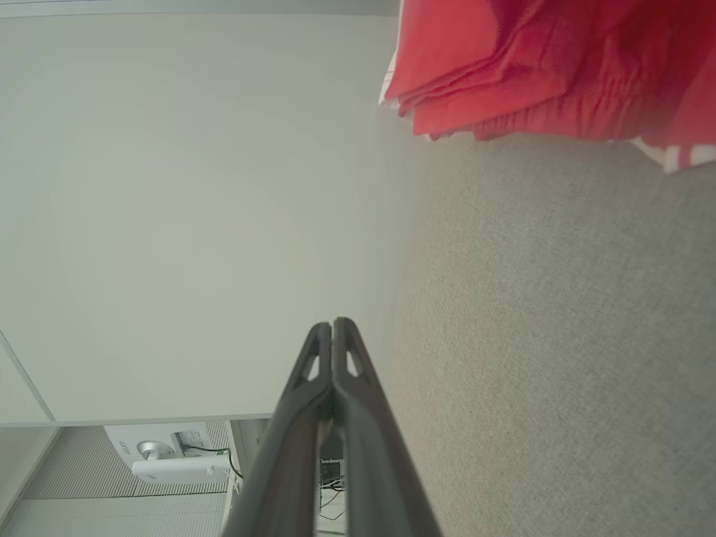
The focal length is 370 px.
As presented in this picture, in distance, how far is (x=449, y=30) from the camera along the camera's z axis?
0.505 feet

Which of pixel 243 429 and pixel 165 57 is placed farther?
pixel 243 429

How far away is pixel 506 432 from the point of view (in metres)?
0.22

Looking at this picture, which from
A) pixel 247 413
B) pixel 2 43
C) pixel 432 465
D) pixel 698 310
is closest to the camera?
pixel 698 310

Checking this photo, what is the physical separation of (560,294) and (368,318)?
2.467 feet

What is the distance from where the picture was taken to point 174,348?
33.57 inches

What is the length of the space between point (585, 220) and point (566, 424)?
9.6 centimetres

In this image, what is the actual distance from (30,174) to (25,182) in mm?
18

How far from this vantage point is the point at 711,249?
0.397ft

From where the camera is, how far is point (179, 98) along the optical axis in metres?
0.63

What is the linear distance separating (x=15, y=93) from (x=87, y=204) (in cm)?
20.7

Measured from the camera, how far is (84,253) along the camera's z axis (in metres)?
0.72

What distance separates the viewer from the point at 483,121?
15.6 centimetres

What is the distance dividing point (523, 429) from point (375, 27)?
0.66m

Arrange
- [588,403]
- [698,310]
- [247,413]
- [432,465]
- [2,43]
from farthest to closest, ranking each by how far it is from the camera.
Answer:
[247,413]
[2,43]
[432,465]
[588,403]
[698,310]

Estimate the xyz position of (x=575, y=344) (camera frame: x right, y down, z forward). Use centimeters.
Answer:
(9.9, 3.5, 17.2)

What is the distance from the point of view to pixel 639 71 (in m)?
0.11

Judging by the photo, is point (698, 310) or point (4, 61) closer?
point (698, 310)

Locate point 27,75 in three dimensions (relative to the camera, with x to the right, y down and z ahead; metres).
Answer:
(-0.550, -0.324, 0.577)

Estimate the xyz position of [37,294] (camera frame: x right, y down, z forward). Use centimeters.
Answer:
(-68.0, 5.4, 71.5)

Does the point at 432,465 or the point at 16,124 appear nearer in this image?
the point at 432,465

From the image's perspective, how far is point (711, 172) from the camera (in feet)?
0.40

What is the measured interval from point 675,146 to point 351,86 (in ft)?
1.95
